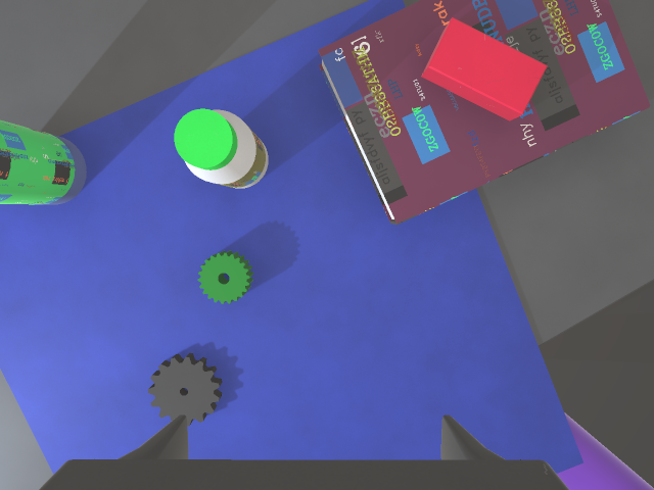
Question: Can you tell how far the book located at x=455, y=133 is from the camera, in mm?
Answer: Maybe 284 mm.

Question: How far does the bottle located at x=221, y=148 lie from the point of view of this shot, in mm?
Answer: I'd say 222 mm.

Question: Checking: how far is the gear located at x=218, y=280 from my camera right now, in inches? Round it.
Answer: Looks like 12 in.

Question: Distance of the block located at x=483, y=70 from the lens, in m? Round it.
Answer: Around 0.26 m.

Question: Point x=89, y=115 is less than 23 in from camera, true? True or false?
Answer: True

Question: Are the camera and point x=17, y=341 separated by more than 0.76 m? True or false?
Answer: False

